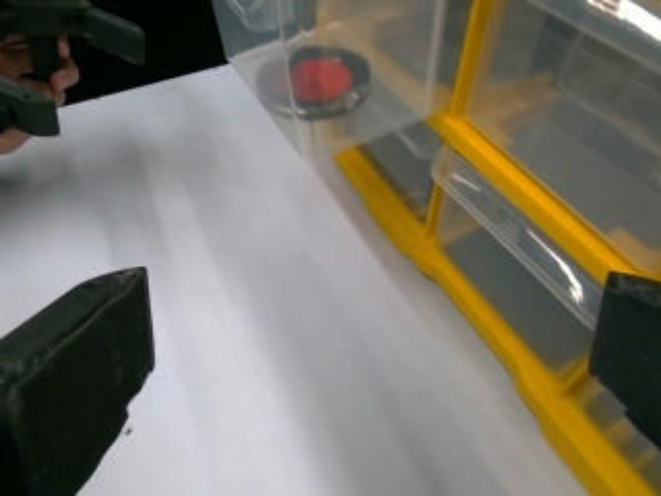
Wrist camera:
| pixel (315,133) depth estimate | 0.20 meters |
| distance from pixel (315,133) to pixel (507,29) | 0.09 meters |
| range pixel (583,118) to pixel (189,395) | 0.25 meters |
| pixel (645,251) camera distance | 0.16 meters |
| Euclidean distance pixel (143,160) to pixel (195,387) | 0.23 meters |
| pixel (143,160) depth estimate | 0.40 meters |
| further back: pixel (583,118) or pixel (195,387) | pixel (195,387) |
| larger camera distance pixel (507,29) or pixel (189,395) | pixel (189,395) |
